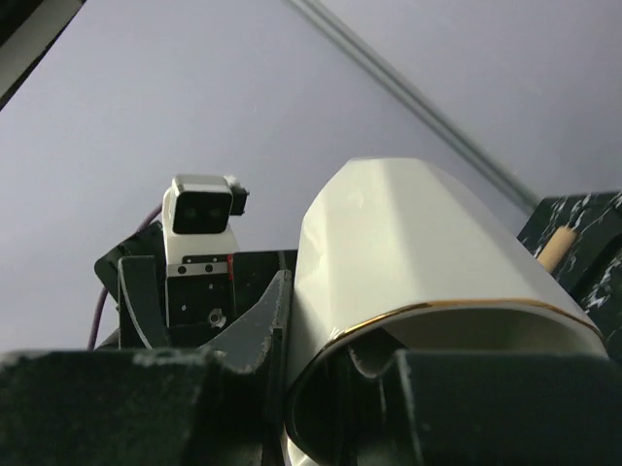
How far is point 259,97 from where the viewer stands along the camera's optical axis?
73.5 centimetres

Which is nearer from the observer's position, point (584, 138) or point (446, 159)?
point (584, 138)

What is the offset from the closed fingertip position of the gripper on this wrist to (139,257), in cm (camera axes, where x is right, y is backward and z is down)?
(-11.7, -10.7, -0.5)

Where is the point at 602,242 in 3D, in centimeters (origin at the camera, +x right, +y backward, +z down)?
(45.9, -60.1, 0.8)

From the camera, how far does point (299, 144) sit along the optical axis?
75.1 cm

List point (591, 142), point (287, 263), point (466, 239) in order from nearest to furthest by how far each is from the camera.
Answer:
point (466, 239)
point (287, 263)
point (591, 142)

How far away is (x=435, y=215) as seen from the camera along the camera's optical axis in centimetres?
11.3

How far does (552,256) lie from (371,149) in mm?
457

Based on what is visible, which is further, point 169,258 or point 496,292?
point 169,258

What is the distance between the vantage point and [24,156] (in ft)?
2.197

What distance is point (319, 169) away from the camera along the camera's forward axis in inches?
29.90

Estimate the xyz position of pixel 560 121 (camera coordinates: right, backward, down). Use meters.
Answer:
(0.384, -0.589, -0.181)

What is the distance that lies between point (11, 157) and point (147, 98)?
25.8 cm

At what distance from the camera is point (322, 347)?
3.40 inches

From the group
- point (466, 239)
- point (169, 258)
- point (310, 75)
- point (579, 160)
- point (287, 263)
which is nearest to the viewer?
point (466, 239)

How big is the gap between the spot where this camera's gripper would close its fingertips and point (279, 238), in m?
0.606

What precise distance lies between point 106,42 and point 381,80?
0.521 m

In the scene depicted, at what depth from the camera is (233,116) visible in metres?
0.728

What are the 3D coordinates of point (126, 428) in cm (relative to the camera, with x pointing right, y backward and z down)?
(-1.5, -3.0, 1.5)

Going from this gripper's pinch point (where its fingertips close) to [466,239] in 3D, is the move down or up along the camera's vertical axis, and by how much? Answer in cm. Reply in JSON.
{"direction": "up", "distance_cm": 1.9}

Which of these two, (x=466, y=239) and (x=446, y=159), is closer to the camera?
(x=466, y=239)

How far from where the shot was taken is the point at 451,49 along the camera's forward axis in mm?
602

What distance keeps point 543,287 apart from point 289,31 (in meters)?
0.777

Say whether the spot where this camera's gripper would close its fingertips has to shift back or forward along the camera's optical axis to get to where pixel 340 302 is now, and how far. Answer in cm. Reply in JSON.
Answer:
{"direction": "back", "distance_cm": 5.7}

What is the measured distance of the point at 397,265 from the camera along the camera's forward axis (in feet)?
0.310

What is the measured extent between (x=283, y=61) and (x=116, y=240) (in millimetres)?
466

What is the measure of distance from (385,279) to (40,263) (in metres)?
0.781
